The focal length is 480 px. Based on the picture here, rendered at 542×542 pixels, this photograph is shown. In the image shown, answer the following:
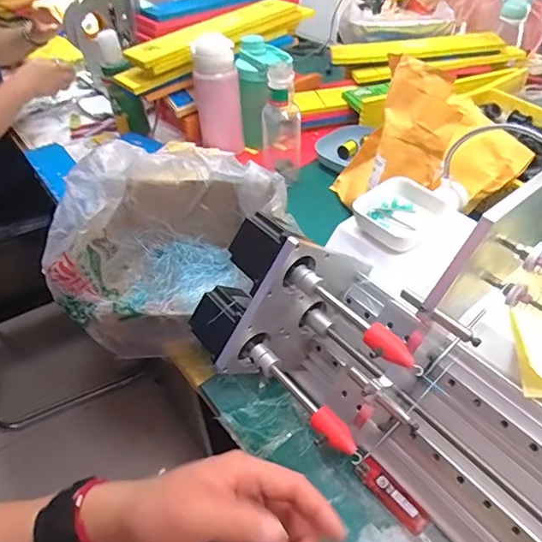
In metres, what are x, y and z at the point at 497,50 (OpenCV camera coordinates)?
(0.475, -0.460, 0.998)

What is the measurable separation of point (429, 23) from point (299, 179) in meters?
0.511

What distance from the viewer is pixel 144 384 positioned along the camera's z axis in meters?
1.350

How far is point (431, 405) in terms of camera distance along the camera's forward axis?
402mm

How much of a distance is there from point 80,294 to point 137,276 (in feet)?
0.329

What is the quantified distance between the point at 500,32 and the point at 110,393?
1347 millimetres

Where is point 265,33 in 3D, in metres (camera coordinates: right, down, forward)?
(-0.012, -0.466, 0.936)

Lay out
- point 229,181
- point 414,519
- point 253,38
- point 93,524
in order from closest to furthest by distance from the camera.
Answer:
point 93,524
point 414,519
point 229,181
point 253,38

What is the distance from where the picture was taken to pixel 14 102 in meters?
1.054

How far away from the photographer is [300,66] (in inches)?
48.27

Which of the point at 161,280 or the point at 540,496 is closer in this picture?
the point at 540,496

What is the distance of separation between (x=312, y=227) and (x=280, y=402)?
366mm

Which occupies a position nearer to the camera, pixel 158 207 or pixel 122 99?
pixel 158 207

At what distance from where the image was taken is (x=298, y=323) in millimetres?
471

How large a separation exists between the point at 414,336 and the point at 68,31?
3.683 ft

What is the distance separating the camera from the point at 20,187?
930mm

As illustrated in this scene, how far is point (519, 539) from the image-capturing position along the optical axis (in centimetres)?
36.2

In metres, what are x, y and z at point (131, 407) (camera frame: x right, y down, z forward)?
(-0.391, 0.384, 1.336)

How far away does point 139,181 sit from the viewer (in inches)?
23.98

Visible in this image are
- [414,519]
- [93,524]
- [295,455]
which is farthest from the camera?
[295,455]

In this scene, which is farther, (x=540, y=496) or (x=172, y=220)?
(x=172, y=220)

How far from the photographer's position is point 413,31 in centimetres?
103.4

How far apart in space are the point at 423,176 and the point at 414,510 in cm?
40.5
